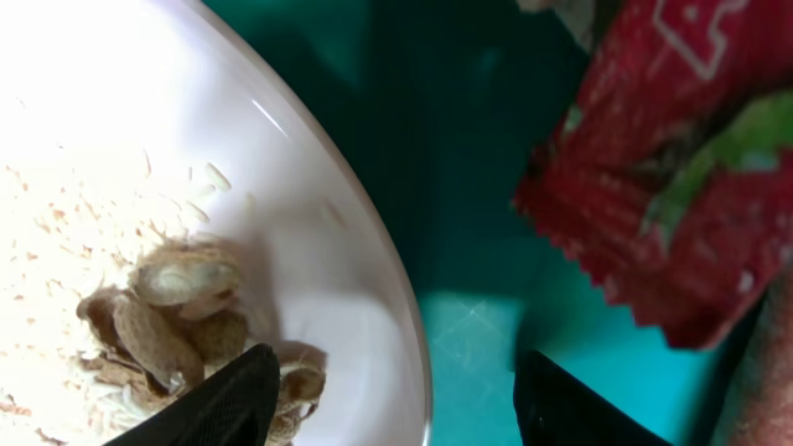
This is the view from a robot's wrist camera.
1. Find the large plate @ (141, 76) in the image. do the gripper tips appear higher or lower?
lower
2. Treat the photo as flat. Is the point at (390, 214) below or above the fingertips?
above
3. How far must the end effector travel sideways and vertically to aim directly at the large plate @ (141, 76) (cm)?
left by 5, up by 6
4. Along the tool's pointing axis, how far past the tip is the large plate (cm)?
1
